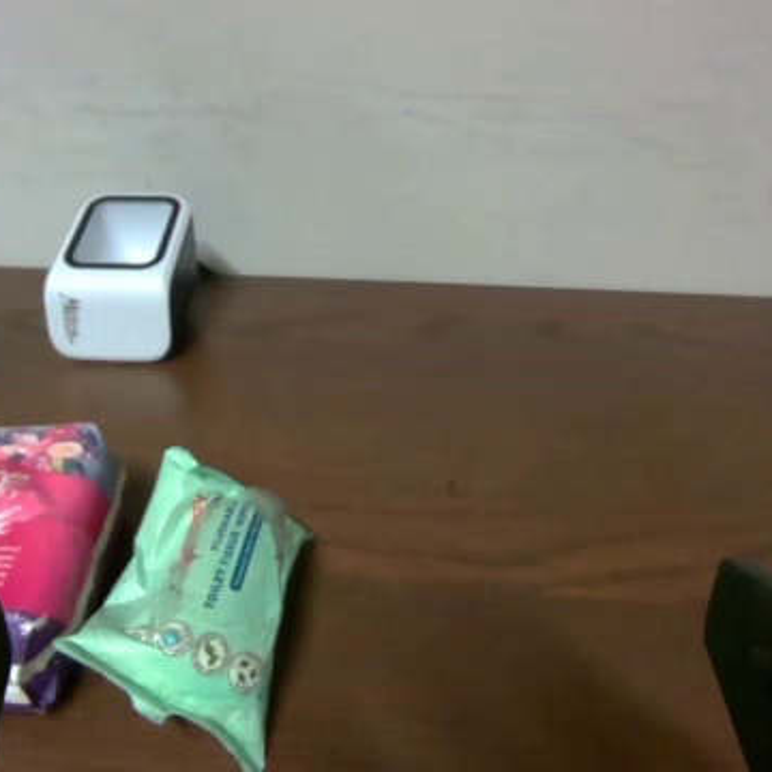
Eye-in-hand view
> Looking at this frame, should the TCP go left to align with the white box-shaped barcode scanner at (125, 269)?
yes
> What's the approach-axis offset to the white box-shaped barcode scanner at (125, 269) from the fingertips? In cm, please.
Roughly 38.0 cm.
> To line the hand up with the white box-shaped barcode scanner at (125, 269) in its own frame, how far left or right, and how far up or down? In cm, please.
Left by 14.7 cm; down by 5.2 cm.
